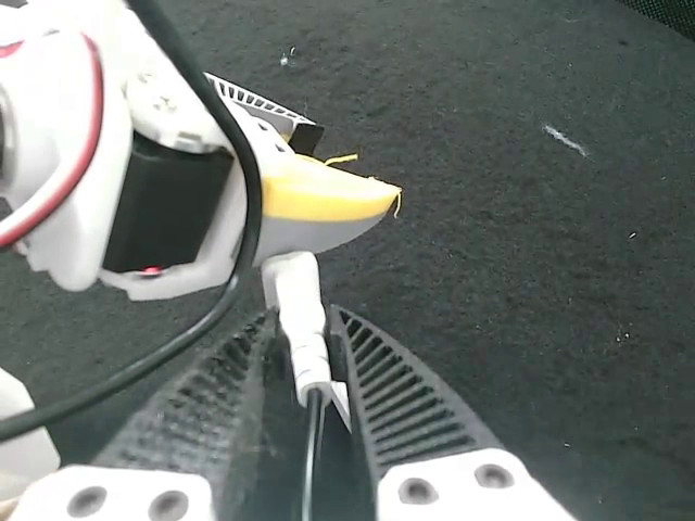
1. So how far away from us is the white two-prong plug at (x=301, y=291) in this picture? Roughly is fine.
Its depth is about 13 centimetres.
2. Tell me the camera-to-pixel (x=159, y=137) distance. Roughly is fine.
Roughly 10 centimetres from the viewpoint.
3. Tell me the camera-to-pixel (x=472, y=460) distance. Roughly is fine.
The camera is 8 centimetres from pixel (x=472, y=460).
